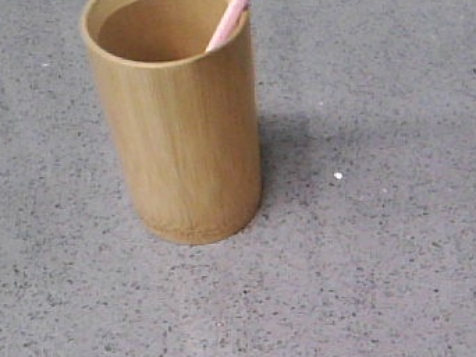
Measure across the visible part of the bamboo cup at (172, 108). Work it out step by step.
Physical size ≈ 7.4 cm
Edge pixels: (111, 126), (254, 84)
Size in the image = sqrt((254 - 111)^2 + (126 - 84)^2) = 149 px
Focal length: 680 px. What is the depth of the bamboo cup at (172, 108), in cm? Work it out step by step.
Depth = focal length * physical size / size in the image = 680 * 7.4 / 149 = 33.8 cm
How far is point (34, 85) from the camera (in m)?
0.50
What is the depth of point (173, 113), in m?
0.32
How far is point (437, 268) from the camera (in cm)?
39.9
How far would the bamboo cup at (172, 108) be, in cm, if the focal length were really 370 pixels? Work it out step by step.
Depth = focal length * physical size / size in the image = 370 * 7.4 / 149 = 18.4 cm
